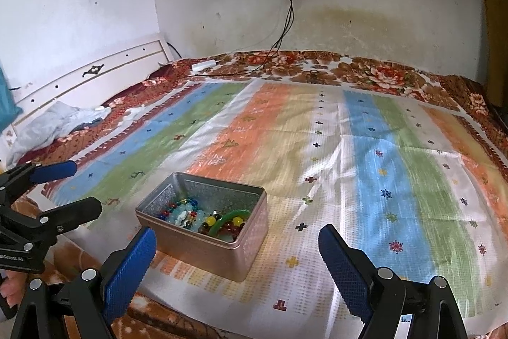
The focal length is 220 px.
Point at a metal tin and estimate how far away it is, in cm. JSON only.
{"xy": [230, 260], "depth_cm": 20.3}
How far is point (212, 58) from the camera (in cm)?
121.5
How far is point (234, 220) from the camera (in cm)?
29.6
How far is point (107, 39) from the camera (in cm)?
91.0
